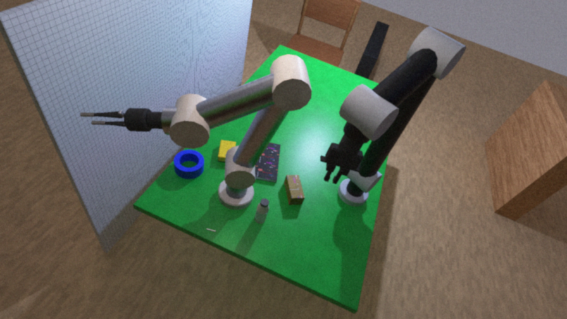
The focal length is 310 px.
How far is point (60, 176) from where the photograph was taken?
5.945 ft

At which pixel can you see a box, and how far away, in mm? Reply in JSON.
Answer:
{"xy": [293, 190], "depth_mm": 1258}

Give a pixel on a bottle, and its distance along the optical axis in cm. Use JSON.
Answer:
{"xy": [262, 211], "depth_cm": 112.2}

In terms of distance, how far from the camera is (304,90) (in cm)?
82.0

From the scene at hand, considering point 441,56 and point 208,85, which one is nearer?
point 441,56

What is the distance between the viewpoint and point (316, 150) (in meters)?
1.510

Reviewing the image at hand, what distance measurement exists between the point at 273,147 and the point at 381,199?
1119 mm

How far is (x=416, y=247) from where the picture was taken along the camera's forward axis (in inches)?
78.72

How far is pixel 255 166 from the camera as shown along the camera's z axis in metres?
1.343

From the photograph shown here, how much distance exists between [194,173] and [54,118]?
48.2cm

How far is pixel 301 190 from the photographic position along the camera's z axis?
1.264m

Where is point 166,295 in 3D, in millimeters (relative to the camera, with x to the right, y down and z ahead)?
(-562, 656, 1513)

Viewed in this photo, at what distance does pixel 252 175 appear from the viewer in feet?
3.498

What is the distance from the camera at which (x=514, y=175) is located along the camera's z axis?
7.570 ft

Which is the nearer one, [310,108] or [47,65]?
[47,65]

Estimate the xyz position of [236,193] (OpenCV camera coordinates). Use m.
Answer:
(-0.175, 0.128, 1.167)

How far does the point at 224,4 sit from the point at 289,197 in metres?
1.119

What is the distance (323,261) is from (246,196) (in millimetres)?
371

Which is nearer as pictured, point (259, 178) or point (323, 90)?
point (259, 178)
